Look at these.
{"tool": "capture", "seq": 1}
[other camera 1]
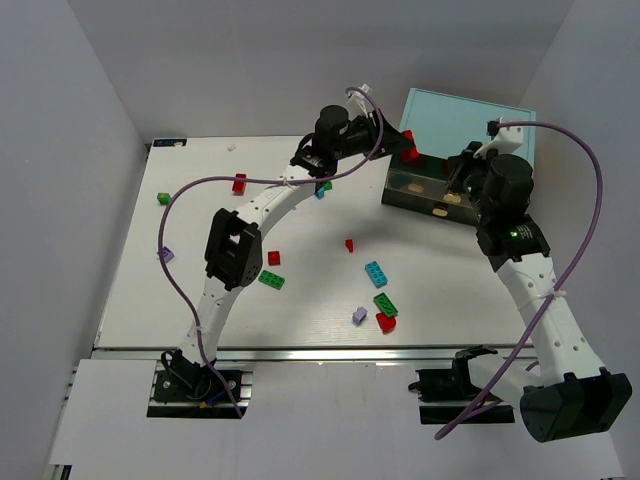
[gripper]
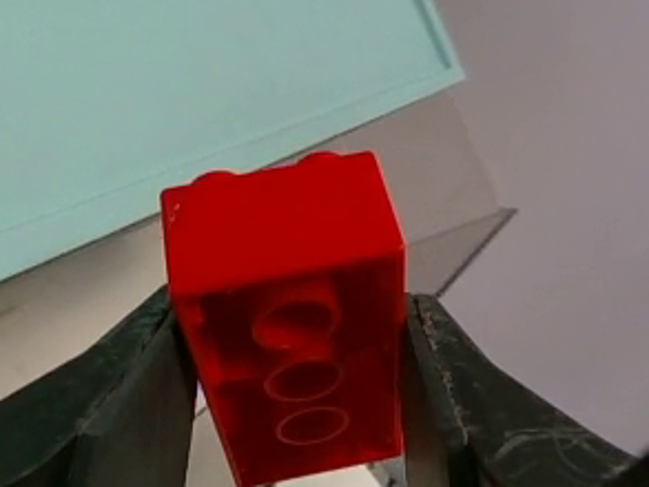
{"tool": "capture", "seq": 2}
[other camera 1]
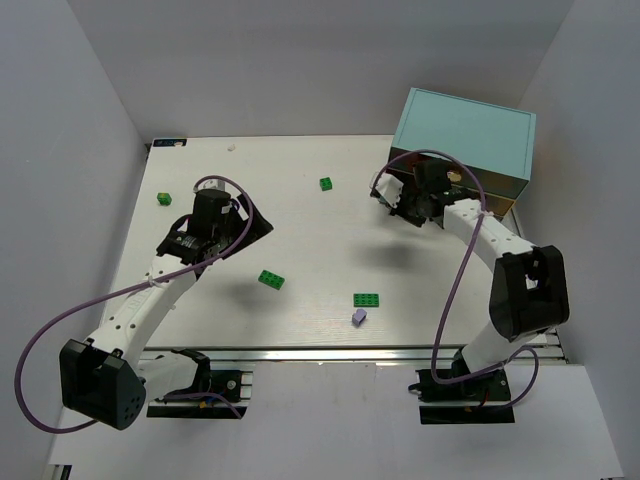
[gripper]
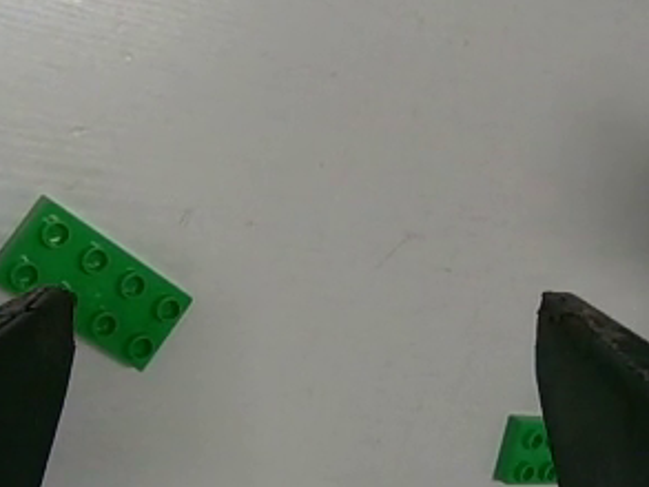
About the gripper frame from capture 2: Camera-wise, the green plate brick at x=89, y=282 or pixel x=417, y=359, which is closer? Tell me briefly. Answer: The green plate brick at x=89, y=282, it seems.
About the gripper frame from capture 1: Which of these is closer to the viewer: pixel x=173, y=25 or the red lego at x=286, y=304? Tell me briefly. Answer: The red lego at x=286, y=304 sits closer.
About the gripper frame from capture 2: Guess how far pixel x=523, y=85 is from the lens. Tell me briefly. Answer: Looks like 379 mm.
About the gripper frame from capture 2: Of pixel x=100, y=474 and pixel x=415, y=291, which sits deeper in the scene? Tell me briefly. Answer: That's pixel x=415, y=291.
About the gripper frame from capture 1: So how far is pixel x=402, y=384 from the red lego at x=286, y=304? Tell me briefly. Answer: Around 21 mm, point to point.
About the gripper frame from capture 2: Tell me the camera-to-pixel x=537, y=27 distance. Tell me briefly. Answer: About 376 mm.
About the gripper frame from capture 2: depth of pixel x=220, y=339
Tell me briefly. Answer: It's about 329 mm away.
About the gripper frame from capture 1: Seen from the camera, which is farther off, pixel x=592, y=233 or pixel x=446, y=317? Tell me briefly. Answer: Pixel x=592, y=233, I'd say.
